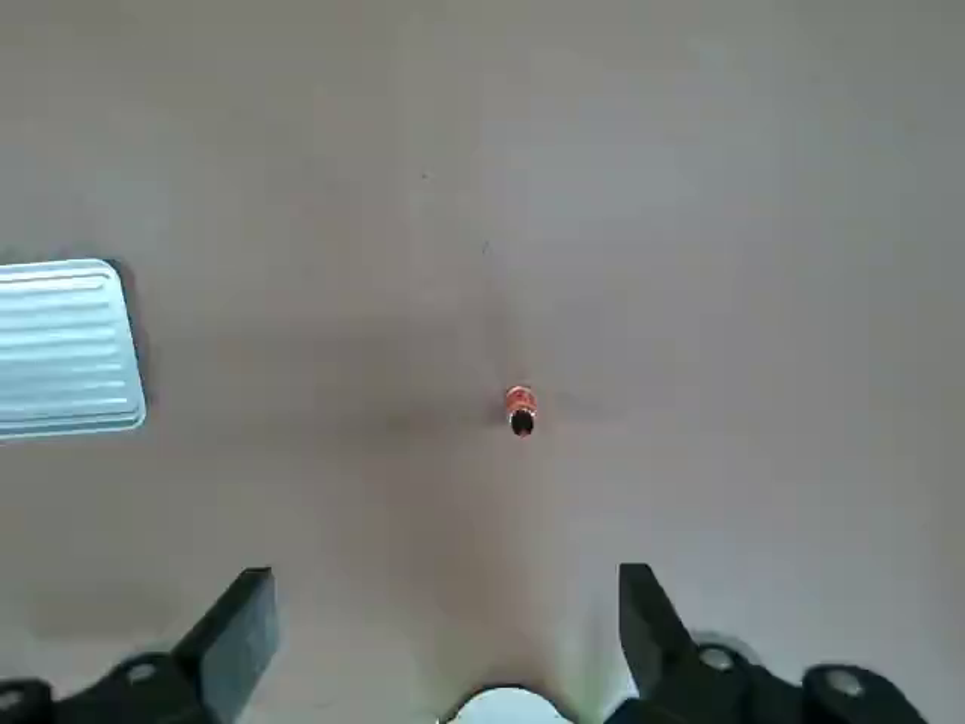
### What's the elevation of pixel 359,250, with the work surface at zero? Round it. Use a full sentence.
Measured up from the work surface, pixel 359,250 is at 0 centimeters.

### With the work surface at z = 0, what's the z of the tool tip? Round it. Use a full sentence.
The fingertips are 51 centimeters off the work surface.

